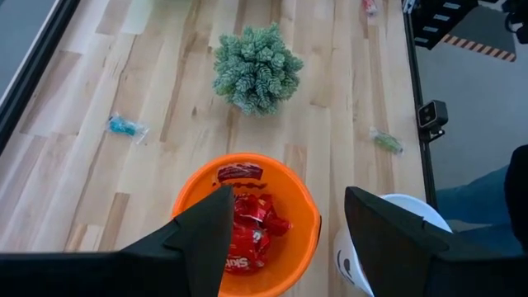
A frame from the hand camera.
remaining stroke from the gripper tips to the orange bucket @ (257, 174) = 23.4 cm
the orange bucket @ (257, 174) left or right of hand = left
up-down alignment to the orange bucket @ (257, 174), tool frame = down: 9.9 cm
